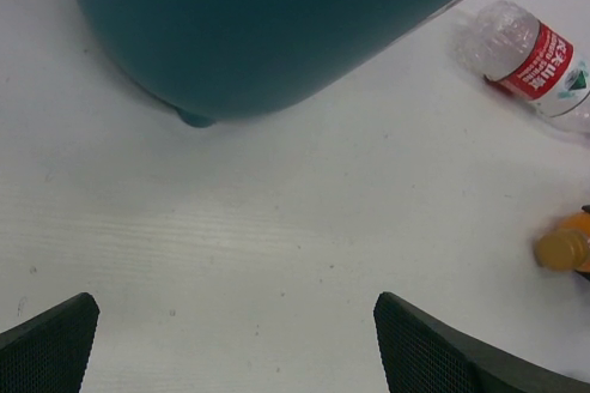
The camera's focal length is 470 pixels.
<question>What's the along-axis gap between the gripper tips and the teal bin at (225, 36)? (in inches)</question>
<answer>5 in</answer>
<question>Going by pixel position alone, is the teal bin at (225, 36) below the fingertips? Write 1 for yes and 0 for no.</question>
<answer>0</answer>
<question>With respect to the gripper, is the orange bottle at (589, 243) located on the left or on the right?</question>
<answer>right</answer>
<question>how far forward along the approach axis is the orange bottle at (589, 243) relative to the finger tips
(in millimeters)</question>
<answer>216 mm</answer>
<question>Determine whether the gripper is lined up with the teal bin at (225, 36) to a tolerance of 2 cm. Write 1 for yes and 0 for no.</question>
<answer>0</answer>
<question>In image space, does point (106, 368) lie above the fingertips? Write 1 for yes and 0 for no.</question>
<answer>0</answer>
